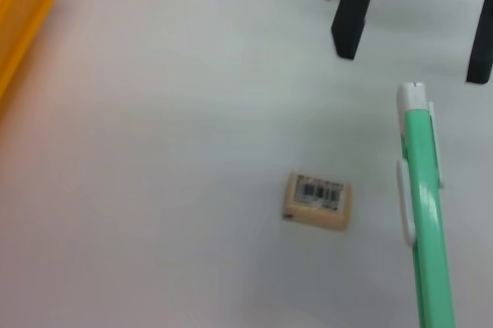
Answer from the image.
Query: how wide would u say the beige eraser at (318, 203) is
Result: Probably around 0.023 meters.
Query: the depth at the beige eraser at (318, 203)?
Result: Looks like 0.304 meters.
